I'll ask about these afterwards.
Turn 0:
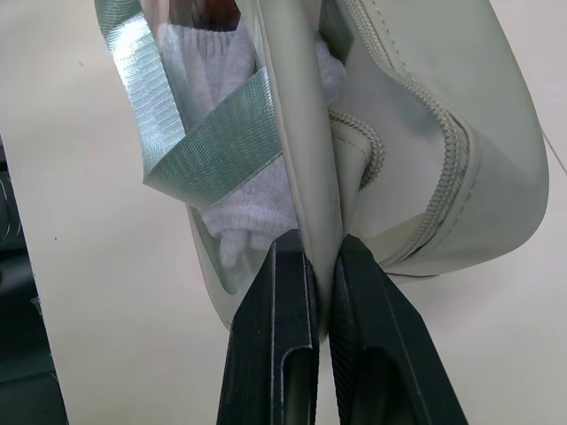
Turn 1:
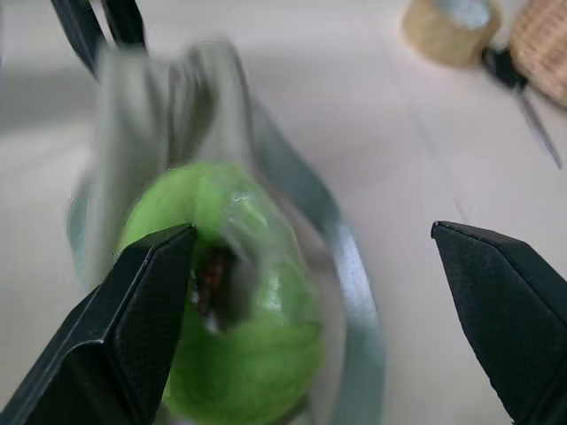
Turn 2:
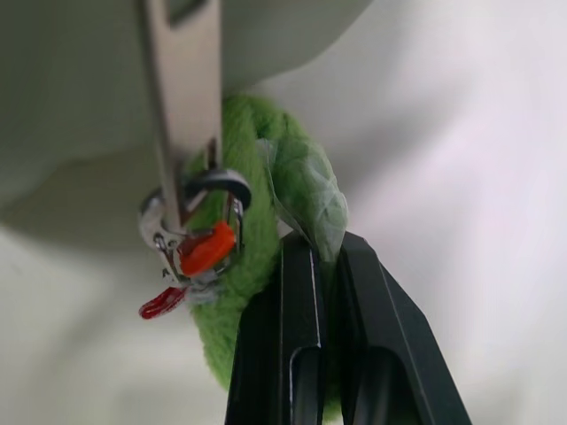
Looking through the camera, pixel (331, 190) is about 7.8 cm away.
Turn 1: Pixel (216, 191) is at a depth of 10.1 cm.
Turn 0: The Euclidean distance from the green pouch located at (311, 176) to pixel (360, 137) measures 2.3 cm.
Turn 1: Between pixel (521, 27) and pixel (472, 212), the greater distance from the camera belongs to pixel (521, 27).
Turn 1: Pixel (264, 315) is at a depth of 8.9 cm.
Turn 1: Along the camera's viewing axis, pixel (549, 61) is 38.3 cm out.
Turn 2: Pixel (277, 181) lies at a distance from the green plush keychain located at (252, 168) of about 0.7 cm.
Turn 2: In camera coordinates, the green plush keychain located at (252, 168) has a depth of 8.0 cm.
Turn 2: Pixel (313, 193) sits 7.7 cm from the camera.
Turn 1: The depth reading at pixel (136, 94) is 14.6 cm.
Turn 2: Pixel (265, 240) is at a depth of 7.3 cm.
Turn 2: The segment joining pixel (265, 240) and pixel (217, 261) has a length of 1.1 cm.
